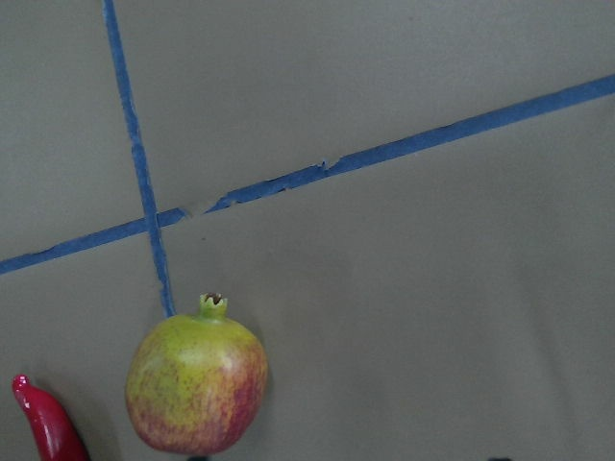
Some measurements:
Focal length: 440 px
The front-to-back separation from pixel [543, 146] back to pixel [98, 417] is 7cm.
The range from the camera to pixel [221, 283] is 30cm.
From pixel [516, 200] to pixel [294, 275] it is 14cm.
Pixel [199, 53] is at a depth of 31cm.
The depth of pixel [206, 144] is 30cm.
Along the camera's viewing axis, pixel [516, 200] is 25cm out.
